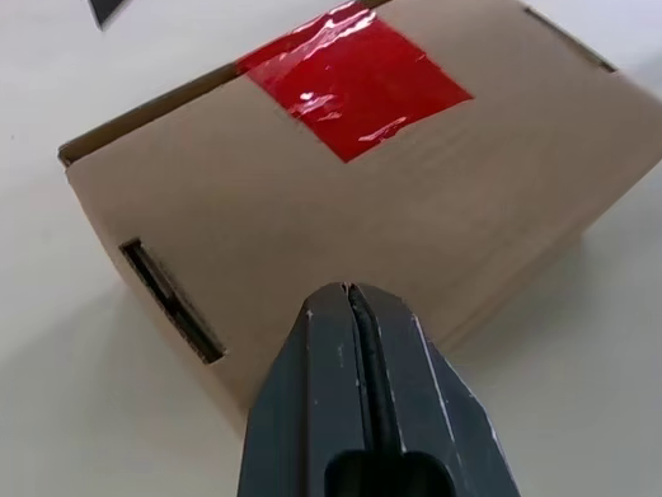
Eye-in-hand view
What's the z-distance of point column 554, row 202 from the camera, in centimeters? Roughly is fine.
12 cm
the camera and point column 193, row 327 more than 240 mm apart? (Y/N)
N
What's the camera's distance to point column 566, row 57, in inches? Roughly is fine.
6 in
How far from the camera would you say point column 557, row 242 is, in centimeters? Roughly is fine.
12 cm
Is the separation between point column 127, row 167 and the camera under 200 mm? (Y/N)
Y
